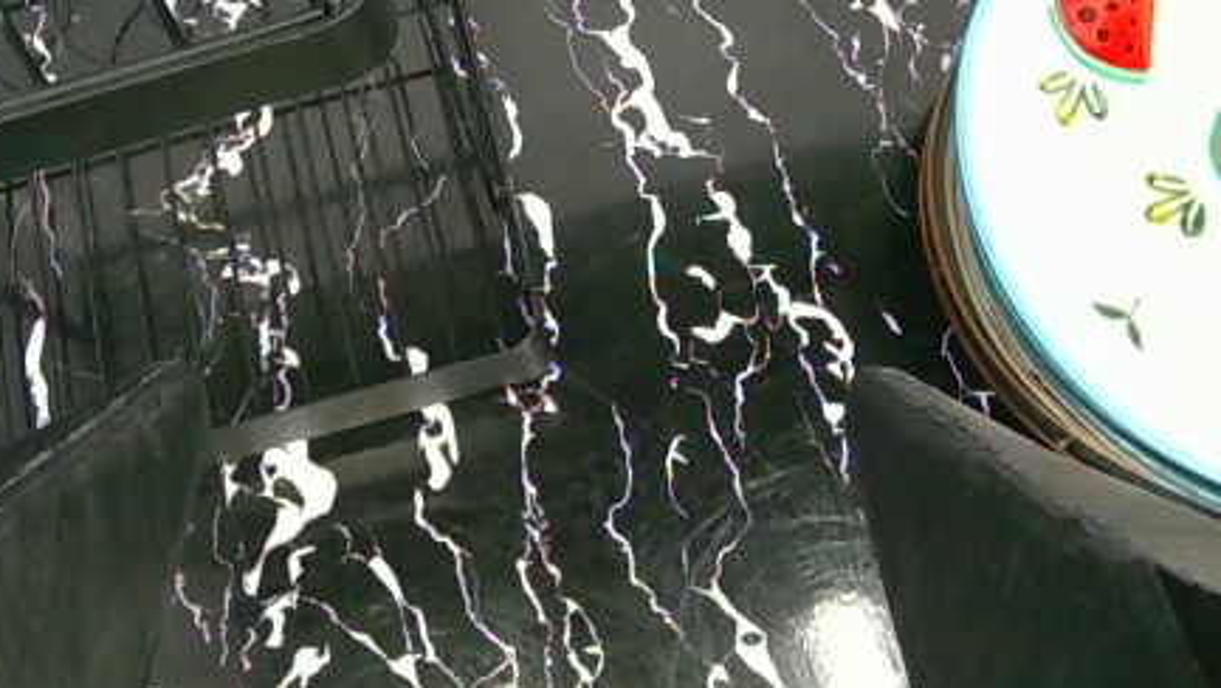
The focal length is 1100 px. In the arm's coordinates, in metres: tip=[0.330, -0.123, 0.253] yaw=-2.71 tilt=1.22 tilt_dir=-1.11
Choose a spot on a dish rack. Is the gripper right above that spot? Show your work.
Dish rack: at (57, 38)
Going straight down, the gripper lands at: (594, 562)
Gap right in the picture ≈ -0.226 m
Gap up in the picture ≈ 0.213 m
Picture right, in the arm's axes = (cos(yaw), sin(yaw)) = (cos(-2.71), sin(-2.71)) = (-0.908, -0.418)
Picture up, in the arm's axes = (-sin(yaw), cos(yaw)) = (0.418, -0.908)
Move = gap right · picture right + gap up · picture up = -0.226 · (-0.908, -0.418) + 0.213 · (0.418, -0.908) = (0.294, -0.099) m
Target = tip + move = (0.330, -0.123) + (0.294, -0.099) = (0.624, -0.222) m
Length of the move = √(0.294² + (-0.099)²) = 0.310 m
Lined up (within 0.02 m)? 0.310 ≥ 0.02, so no
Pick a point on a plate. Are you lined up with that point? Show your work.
Plate: at (1199, 91)
Going straight down, the gripper lands at: (594, 562)
Gap right in the picture ≈ 0.181 m
Gap up in the picture ≈ 0.125 m
Picture right, in the arm's axes = (cos(yaw), sin(yaw)) = (cos(-2.71), sin(-2.71)) = (-0.908, -0.418)
Picture up, in the arm's axes = (-sin(yaw), cos(yaw)) = (0.418, -0.908)
Move = gap right · picture right + gap up · picture up = 0.181 · (-0.908, -0.418) + 0.125 · (0.418, -0.908) = (-0.112, -0.189) m
Target = tip + move = (0.330, -0.123) + (-0.112, -0.189) = (0.218, -0.312) m
Length of the move = √((-0.112)² + (-0.189)²) = 0.220 m
Lined up (within 0.02 m)? 0.220 ≥ 0.02, so no
